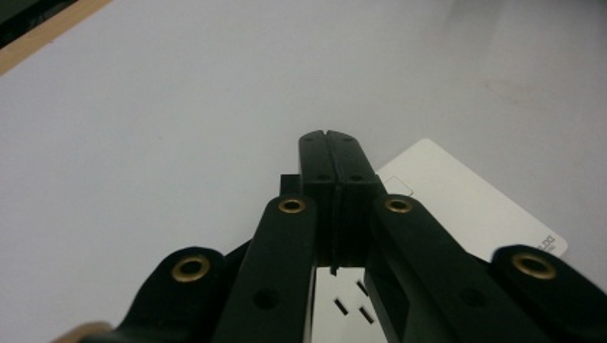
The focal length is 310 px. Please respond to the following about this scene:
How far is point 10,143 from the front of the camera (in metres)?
0.257

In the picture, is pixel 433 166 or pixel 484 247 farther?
pixel 433 166

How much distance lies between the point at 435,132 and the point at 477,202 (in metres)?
0.074

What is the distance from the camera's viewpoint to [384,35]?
28.4 cm

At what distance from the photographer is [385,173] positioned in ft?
0.563

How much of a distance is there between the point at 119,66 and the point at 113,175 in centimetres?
13.7

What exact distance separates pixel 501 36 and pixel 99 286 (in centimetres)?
35.3

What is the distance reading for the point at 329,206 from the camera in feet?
0.271

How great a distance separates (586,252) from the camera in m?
0.160

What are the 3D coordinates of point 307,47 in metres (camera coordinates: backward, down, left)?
(-0.286, -0.114, -0.003)

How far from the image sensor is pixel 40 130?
0.262 m

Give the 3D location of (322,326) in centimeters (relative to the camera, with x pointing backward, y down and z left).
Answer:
(-13.6, 6.8, -0.8)

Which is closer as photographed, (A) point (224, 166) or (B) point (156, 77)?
(A) point (224, 166)

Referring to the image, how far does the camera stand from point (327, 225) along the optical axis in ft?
0.275

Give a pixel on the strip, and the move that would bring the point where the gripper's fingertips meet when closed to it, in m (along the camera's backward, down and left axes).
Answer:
(465, 207), offset (-0.043, 0.016, -0.071)

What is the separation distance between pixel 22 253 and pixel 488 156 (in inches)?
12.04

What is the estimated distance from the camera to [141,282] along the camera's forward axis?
0.178 m
